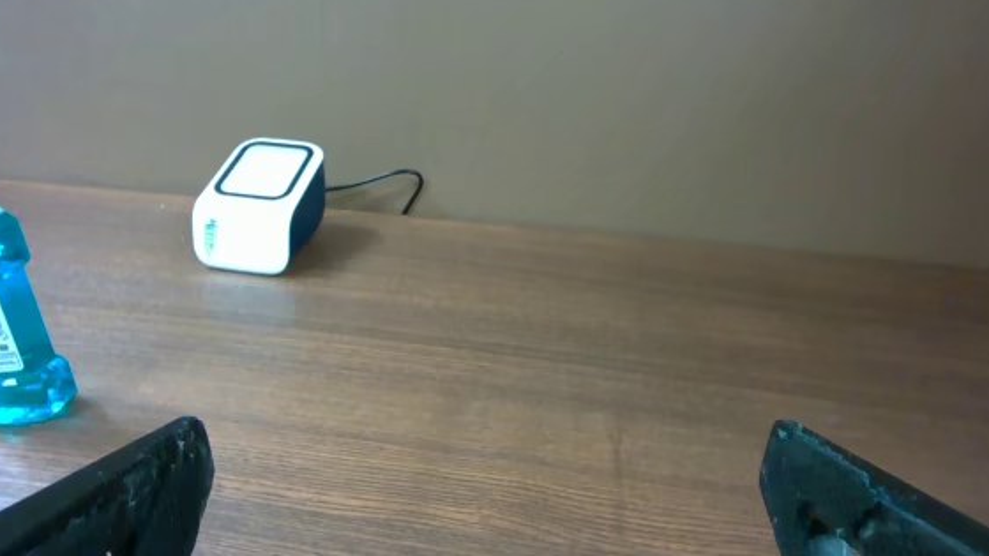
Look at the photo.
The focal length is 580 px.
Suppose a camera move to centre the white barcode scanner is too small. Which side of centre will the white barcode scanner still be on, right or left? left
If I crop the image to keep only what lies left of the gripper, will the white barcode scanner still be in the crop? yes
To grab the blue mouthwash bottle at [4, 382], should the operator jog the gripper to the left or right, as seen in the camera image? left
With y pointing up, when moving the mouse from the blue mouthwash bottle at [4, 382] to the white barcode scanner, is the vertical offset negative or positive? positive
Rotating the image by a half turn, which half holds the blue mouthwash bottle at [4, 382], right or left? right
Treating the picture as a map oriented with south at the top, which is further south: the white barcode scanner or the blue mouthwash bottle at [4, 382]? the white barcode scanner
